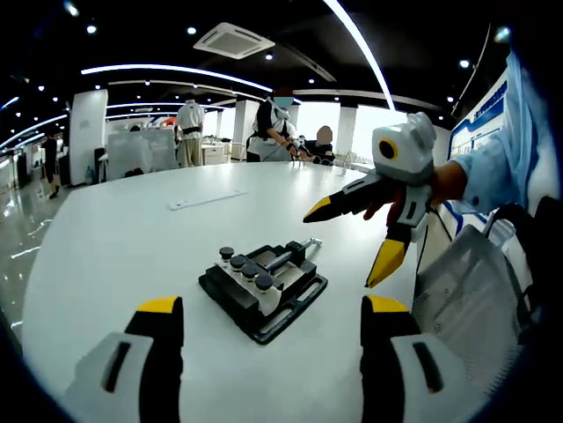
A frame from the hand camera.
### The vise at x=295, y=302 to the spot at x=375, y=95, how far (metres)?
Somewhere around 5.118 metres.

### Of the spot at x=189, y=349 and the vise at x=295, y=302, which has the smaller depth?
The nearer one is the spot at x=189, y=349.

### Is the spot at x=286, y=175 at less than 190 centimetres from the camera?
Yes

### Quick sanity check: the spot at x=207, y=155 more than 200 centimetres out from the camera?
Yes

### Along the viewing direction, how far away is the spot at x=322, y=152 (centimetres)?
208.5 centimetres from the camera.

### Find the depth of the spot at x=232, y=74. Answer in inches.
Approximately 140.0 inches.

